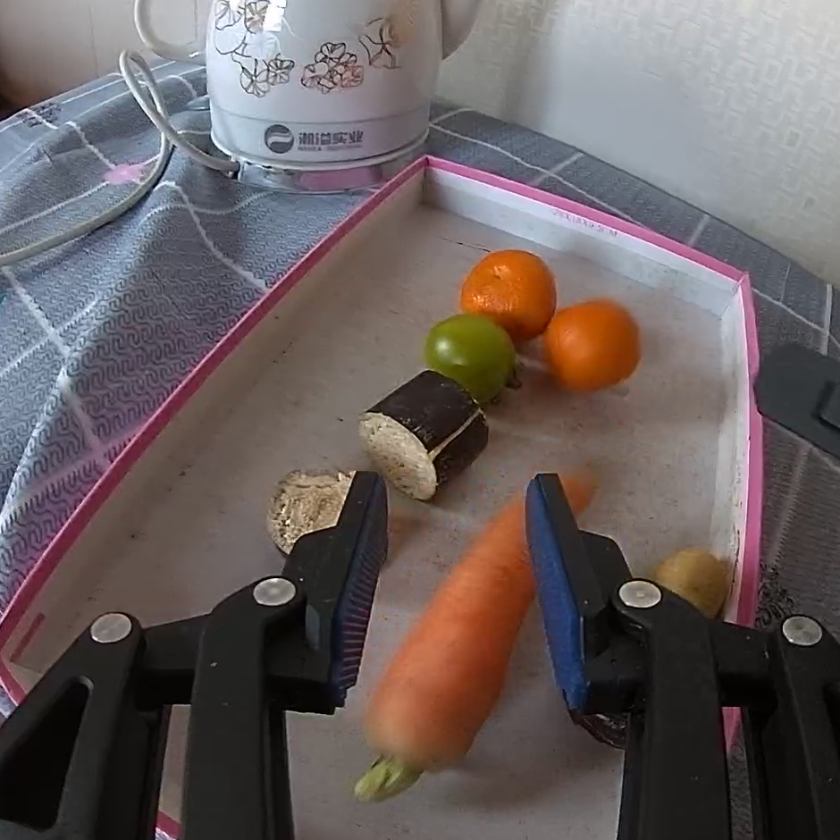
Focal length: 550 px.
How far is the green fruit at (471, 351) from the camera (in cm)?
19.8
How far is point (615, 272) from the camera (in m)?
0.287
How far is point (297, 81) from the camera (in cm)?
25.8
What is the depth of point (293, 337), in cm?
21.8
